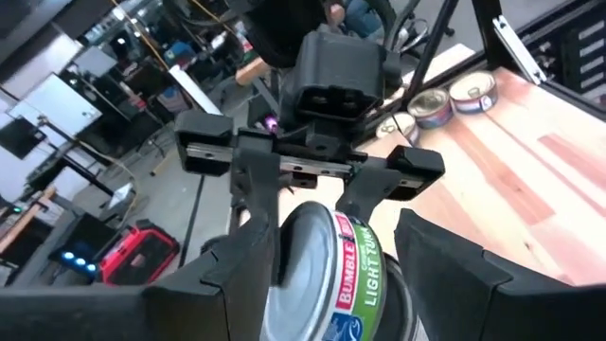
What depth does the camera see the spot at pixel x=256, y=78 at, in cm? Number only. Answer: 195
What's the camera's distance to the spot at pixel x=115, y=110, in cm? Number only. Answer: 434
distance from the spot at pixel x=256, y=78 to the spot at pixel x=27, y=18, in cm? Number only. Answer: 387
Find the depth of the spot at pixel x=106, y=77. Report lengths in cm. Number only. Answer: 400
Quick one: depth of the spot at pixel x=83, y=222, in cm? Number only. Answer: 305
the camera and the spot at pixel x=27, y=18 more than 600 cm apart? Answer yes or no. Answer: no
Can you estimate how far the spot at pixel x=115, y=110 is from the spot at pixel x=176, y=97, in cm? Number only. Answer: 90
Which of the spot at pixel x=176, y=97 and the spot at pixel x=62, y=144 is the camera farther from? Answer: spot at pixel x=176, y=97
